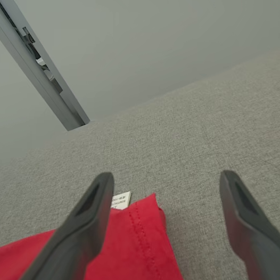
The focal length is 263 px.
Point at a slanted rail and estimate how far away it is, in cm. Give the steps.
Position in the image: (19, 44)
Edge pixels: (0, 41), (27, 22)
Size in pixels = √((27 − 0)² + (41 − 22)²) = 33 px
Actual size ≈ 7.3 cm
Distance = focal length × actual size / size in pixels = 263 × 7.3 / 33 = 58.2 cm
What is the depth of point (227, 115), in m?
0.270
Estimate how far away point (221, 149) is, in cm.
23.0
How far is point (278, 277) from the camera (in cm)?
6.3
